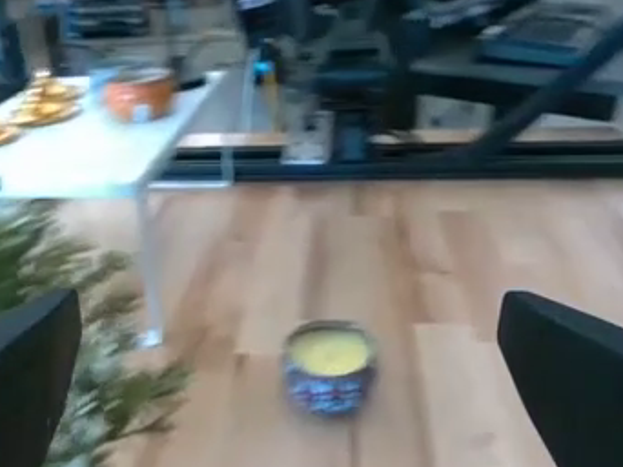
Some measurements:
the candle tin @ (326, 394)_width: 0.062 metres
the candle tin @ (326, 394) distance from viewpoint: 0.391 metres
